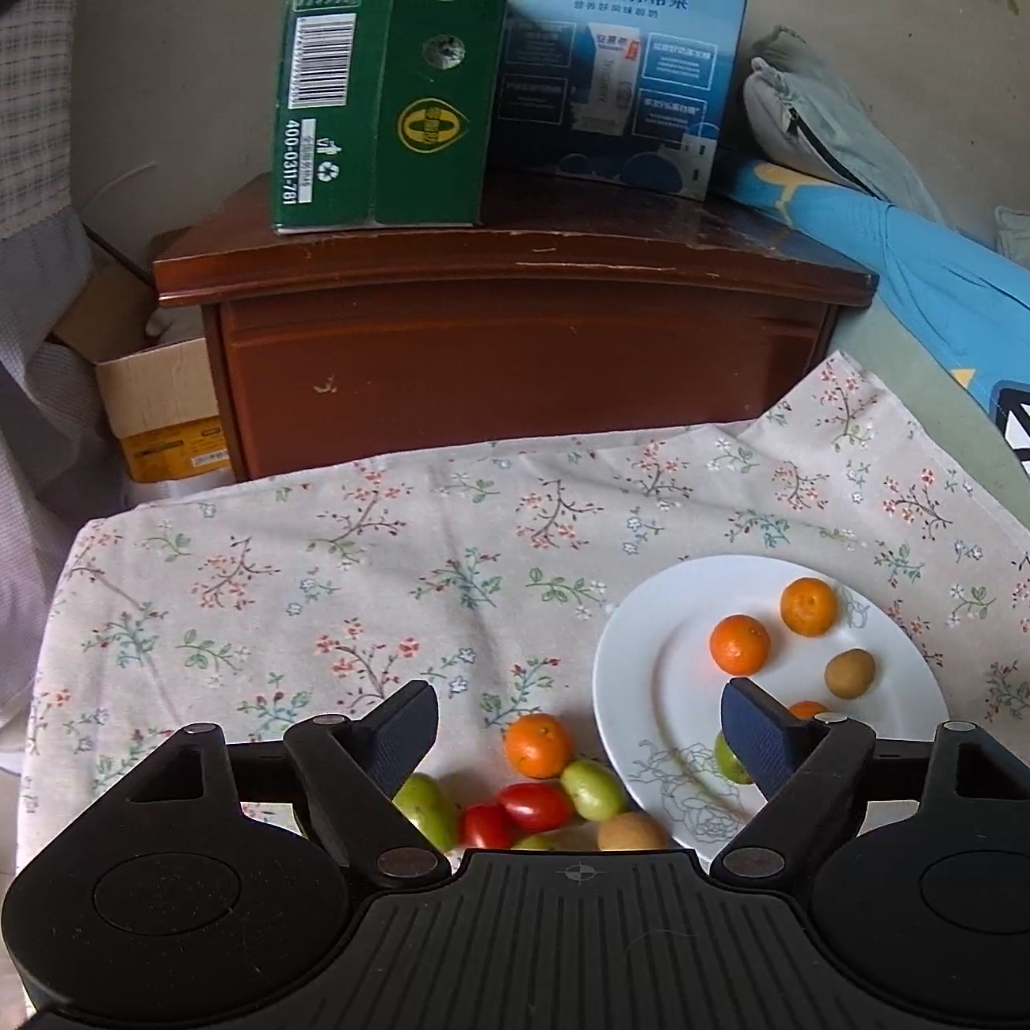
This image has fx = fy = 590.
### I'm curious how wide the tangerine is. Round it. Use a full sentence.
In reality, the tangerine is 3 cm wide.

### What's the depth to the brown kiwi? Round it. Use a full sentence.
The range from the camera to the brown kiwi is 30 cm.

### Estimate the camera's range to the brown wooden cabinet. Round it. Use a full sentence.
Relative to the camera, the brown wooden cabinet sits at a depth of 36 cm.

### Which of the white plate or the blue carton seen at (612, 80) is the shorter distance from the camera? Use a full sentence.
Of the white plate and the blue carton seen at (612, 80), the one in front from the camera's view is the white plate.

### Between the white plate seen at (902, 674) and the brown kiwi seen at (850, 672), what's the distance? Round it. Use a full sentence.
The real-world distance between the white plate and the brown kiwi is approximately 4 cm.

